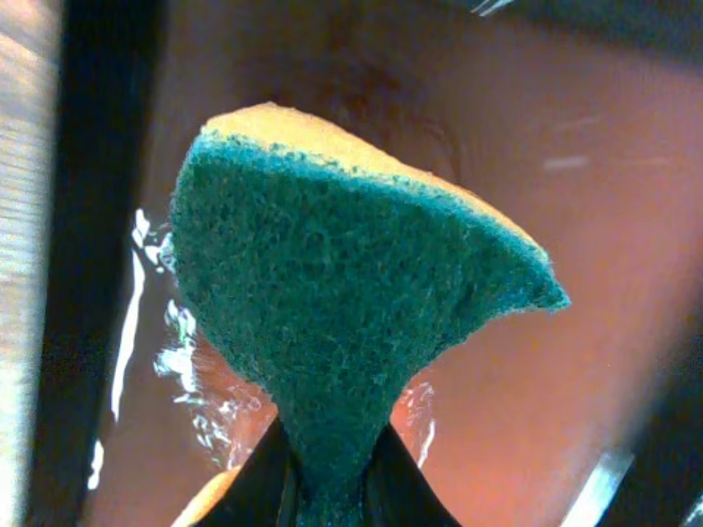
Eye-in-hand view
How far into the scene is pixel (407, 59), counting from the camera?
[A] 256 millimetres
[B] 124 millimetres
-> B
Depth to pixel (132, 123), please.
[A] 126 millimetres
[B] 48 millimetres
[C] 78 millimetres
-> A
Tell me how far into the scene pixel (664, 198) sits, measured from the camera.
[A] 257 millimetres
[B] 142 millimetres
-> B
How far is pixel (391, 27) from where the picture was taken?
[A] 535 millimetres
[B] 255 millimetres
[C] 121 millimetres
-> C
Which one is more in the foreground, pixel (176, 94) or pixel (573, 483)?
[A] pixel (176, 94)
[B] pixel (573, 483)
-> A
